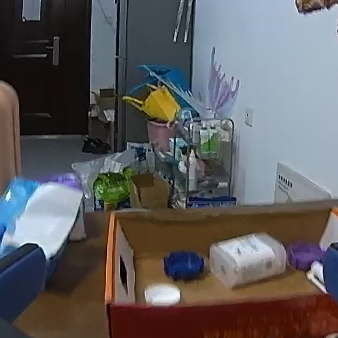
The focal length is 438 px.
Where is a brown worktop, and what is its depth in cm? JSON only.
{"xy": [66, 305], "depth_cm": 47.3}
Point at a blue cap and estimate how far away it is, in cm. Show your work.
Location: (185, 264)
Endpoints: (163, 266), (205, 266)
Size in the image = 205 − 163 = 42 px
Real size ≈ 5.4 cm
Distance = focal length × real size / size in the image = 438 × 5.4 / 42 = 56.3 cm
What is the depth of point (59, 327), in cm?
43.0
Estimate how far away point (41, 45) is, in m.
4.578
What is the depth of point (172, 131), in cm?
265.2
